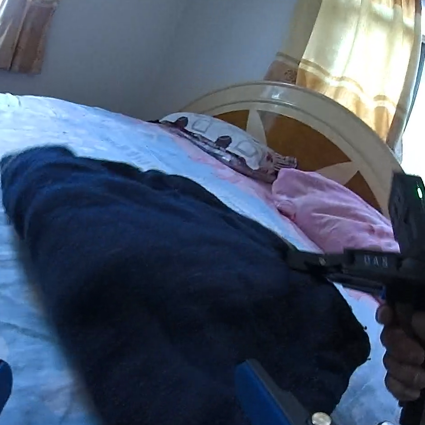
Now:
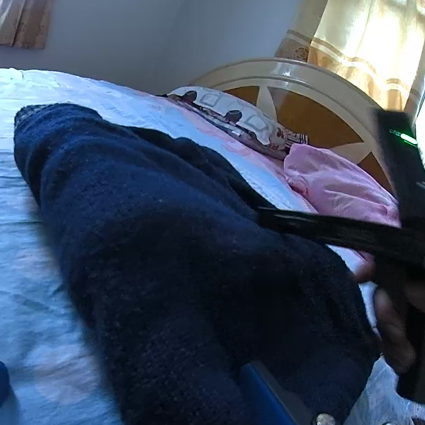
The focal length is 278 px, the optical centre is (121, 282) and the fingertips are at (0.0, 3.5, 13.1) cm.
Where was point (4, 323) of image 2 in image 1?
[14, 351]
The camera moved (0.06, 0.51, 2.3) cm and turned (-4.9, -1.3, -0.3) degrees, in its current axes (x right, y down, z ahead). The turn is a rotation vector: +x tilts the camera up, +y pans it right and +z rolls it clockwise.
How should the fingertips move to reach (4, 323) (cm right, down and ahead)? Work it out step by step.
Match in image 1: (14, 351)
Lens distortion: large, but it has little effect on this depth
With the camera's turn undone = (14, 351) rotated by (4.9, 1.3, 0.3) degrees = (23, 325)
Shift in x = 23 - 4 = 19 px
Pixels from centre = 23 - 121 = -98 px
Depth = (focal length * move right - pixels from centre * move ahead) / shift = (278 * 0.06 - (-98) * 2.3) / 19 = (16.68 - (-225.4)) / 19 = 242.08 / 19 = 12.7 cm
Right of the camera ≈ -5.8 cm
Down from the camera ≈ 2.0 cm
From the fingertips = (right, down, depth) - fingertips = (-5.8, 2.0, 12.7) - (0.0, 3.5, 13.1) = (-5.8, -1.5, -0.4) cm
If I closed now, would that point be between the fingertips? no
